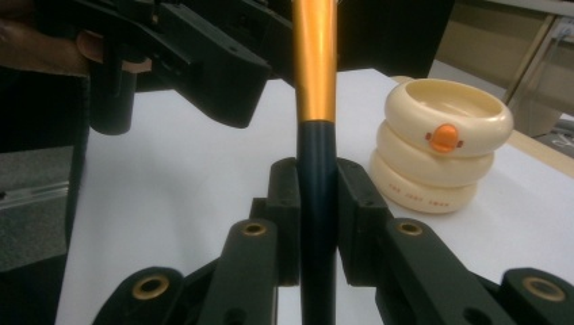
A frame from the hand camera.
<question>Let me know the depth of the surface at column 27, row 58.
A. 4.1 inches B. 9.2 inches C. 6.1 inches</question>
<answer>C</answer>
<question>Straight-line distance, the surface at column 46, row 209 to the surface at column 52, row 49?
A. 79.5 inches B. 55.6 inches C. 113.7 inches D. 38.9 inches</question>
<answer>B</answer>
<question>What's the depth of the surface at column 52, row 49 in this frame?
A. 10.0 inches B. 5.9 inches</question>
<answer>B</answer>
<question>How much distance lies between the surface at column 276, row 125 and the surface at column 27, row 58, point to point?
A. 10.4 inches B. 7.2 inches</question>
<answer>A</answer>
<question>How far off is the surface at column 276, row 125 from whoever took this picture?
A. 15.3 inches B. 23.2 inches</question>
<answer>A</answer>
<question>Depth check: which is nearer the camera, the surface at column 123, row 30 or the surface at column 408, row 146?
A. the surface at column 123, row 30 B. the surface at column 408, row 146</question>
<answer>A</answer>
